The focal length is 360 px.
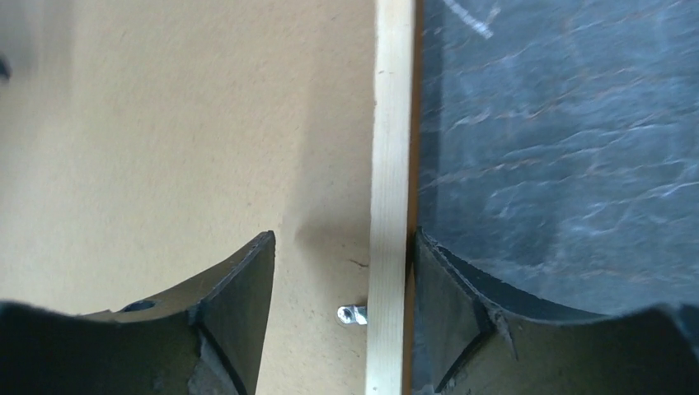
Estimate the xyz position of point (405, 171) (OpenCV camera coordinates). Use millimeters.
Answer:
(23, -11, 145)

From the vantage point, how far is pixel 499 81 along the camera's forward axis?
0.464 feet

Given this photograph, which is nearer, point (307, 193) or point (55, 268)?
point (307, 193)

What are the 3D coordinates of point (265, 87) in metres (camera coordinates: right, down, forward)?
(-0.040, -0.054, 0.174)

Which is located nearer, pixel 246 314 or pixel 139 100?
pixel 246 314

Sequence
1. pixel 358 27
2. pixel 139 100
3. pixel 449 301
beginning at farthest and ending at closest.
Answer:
pixel 139 100 → pixel 358 27 → pixel 449 301

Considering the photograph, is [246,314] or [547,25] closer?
[246,314]

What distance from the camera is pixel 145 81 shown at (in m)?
0.204

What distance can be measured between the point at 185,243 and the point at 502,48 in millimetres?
183

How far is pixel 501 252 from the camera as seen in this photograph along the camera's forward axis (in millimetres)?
143

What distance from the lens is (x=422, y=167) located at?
15.3 cm

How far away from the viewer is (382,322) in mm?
149

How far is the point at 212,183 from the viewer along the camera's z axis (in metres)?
0.188

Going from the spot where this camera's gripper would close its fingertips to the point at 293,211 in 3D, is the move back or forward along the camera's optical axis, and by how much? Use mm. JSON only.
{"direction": "forward", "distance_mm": 22}

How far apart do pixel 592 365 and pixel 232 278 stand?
77mm

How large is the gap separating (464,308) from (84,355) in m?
0.072

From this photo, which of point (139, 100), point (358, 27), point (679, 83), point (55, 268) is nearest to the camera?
point (679, 83)

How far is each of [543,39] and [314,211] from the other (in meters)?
0.117

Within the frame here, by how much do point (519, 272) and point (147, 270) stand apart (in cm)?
19.8

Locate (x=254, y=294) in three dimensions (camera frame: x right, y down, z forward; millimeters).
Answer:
(-29, 30, 111)

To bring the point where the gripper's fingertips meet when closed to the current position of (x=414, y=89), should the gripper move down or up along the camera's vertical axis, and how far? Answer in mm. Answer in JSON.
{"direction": "up", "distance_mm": 62}

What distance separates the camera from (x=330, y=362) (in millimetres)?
168

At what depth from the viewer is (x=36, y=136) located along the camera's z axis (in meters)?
0.243

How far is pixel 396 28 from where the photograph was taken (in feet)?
0.483

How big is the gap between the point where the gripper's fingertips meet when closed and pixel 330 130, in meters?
0.050

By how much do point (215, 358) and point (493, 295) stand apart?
0.064 m

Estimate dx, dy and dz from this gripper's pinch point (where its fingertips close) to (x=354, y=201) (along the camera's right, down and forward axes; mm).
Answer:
(5, -16, 11)
